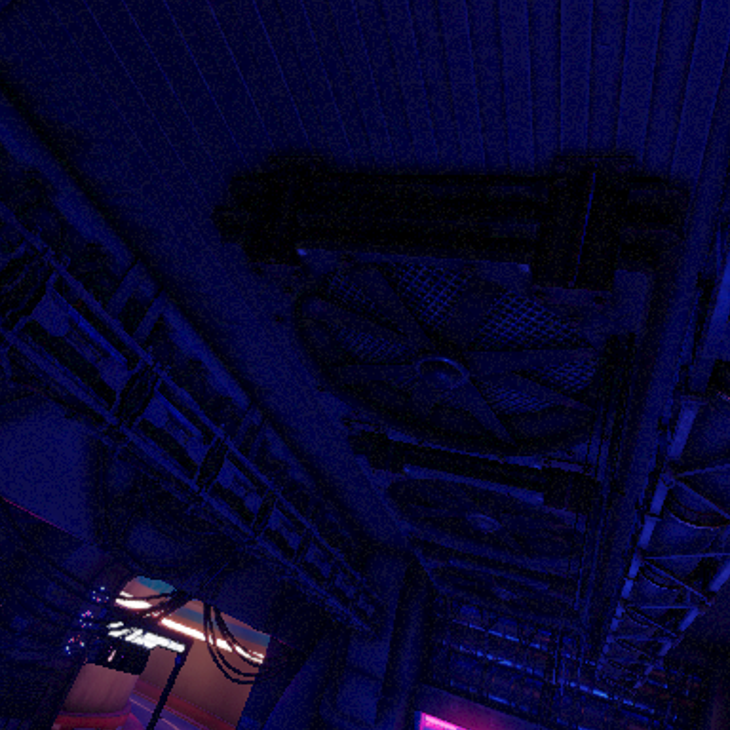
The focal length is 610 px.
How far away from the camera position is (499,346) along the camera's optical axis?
27.6 ft

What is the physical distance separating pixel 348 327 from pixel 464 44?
13.5ft

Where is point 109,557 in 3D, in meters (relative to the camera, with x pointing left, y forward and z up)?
(14.71, 34.19, -11.17)

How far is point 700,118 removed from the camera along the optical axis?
18.6 ft

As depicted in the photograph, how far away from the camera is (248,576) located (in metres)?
20.3

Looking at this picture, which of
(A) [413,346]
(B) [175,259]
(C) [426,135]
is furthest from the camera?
(B) [175,259]

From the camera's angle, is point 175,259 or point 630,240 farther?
point 175,259

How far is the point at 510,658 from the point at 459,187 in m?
21.7

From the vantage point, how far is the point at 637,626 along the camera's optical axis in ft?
35.6

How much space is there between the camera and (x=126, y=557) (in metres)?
14.9

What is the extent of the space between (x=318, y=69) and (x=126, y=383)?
5.24m

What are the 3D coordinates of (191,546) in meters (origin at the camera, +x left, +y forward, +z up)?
(5.03, 17.23, -5.29)

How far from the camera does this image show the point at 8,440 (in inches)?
458

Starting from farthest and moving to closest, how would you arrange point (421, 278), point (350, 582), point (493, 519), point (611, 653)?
point (350, 582) > point (611, 653) > point (493, 519) > point (421, 278)

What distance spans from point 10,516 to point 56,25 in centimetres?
919

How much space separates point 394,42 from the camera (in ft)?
19.8

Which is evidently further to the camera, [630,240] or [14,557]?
[14,557]

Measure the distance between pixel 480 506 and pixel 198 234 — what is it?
8112 mm

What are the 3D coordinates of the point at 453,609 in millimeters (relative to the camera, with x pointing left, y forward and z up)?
(-3498, 23669, -9771)

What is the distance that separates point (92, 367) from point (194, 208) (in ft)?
9.25

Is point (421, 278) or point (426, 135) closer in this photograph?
point (426, 135)

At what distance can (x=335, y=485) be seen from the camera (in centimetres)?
1860

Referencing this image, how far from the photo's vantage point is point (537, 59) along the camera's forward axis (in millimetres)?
5717
